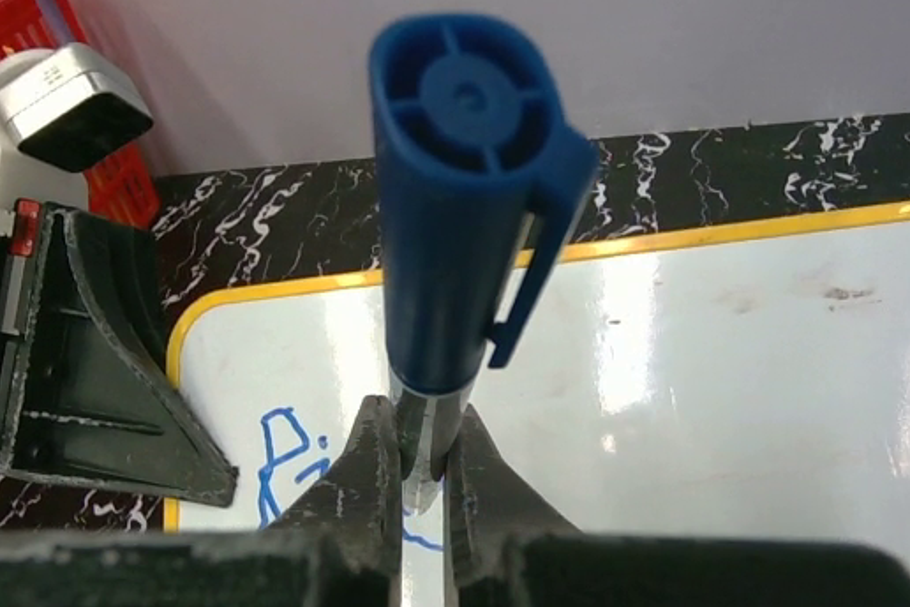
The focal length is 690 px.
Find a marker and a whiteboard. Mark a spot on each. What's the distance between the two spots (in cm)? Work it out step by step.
Marker: at (478, 156), depth ≈ 4.9 cm
Whiteboard: at (780, 382), depth ≈ 20.2 cm
Offset in the image plane ≈ 10.2 cm
Depth offset = 20.2 − 4.9 = 15.3 cm
Total distance = √(offset in the image plane² + depth offset²) = √(10.2² + 15.3²) = 18.4 cm
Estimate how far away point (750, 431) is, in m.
0.20
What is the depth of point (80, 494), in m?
0.47
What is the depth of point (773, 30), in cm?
50.2
